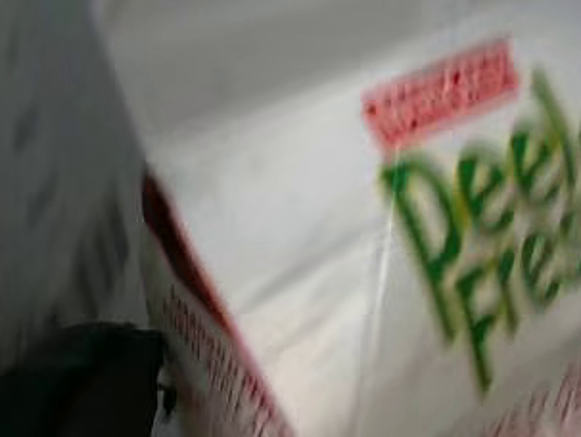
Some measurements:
depth of the white carton at pixel (x=420, y=342) (centimeters):
7.9
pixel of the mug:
mug not found
